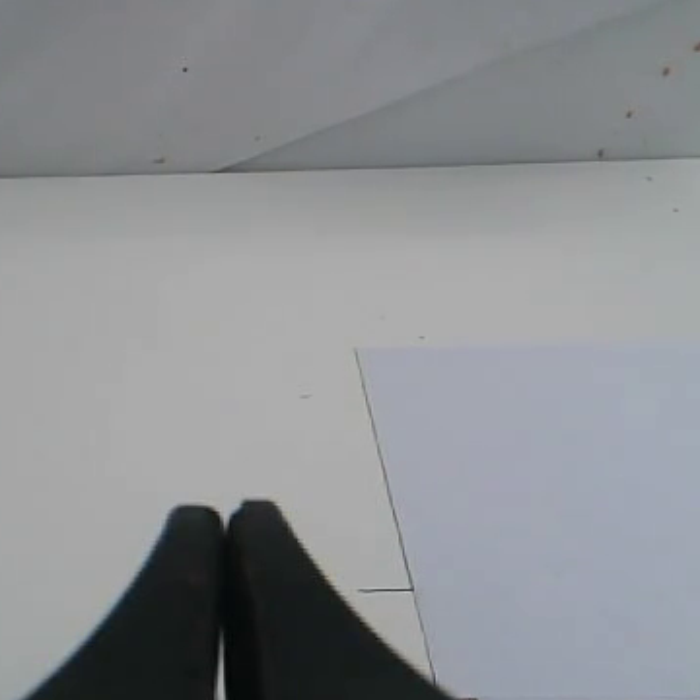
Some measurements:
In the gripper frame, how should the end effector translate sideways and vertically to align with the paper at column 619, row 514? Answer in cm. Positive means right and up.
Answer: +16.2, -12.6
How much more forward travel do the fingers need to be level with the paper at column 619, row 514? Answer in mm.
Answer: 243
